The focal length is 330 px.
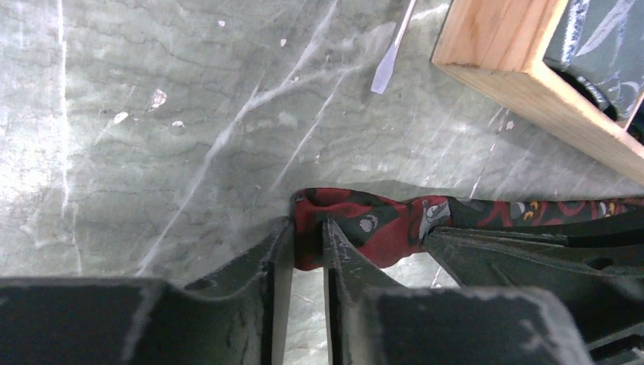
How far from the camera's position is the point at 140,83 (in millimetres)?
105

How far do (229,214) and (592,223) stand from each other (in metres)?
0.17

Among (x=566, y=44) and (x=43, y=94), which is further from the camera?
(x=566, y=44)

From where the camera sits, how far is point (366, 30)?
13.8 cm

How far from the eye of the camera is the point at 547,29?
119mm

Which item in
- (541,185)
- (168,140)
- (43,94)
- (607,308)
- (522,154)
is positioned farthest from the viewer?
(541,185)

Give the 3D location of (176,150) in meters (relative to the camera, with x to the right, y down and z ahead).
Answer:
(-0.052, -0.012, 0.118)

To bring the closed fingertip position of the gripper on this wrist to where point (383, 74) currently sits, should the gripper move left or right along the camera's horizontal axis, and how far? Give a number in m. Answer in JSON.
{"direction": "right", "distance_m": 0.033}

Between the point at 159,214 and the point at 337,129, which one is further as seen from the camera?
the point at 337,129

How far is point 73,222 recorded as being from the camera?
109 millimetres

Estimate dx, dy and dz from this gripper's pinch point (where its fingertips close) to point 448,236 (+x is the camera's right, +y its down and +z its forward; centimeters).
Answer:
(7.7, 1.1, 3.2)

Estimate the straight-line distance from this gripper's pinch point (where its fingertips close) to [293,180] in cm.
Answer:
2.0

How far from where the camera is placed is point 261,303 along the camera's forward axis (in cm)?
6.8

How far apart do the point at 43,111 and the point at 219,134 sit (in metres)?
0.05

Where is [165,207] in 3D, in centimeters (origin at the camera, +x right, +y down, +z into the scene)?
(-5.8, 0.9, 12.3)

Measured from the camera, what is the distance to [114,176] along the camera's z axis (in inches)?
4.34

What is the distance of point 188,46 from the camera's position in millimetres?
108

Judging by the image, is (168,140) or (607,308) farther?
(607,308)

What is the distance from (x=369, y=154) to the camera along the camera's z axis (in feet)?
0.53

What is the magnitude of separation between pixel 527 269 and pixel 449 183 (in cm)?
6.5

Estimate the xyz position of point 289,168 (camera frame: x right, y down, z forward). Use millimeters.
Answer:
(-14, -7, 143)

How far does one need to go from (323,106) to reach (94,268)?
0.351ft

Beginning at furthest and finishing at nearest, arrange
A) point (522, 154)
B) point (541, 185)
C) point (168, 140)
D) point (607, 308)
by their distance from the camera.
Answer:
point (541, 185)
point (522, 154)
point (607, 308)
point (168, 140)

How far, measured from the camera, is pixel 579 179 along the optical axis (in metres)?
0.29

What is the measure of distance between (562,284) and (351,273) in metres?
0.12

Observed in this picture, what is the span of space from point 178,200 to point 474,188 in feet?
0.59

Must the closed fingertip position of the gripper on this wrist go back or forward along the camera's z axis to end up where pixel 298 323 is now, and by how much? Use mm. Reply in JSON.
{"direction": "forward", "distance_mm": 30}
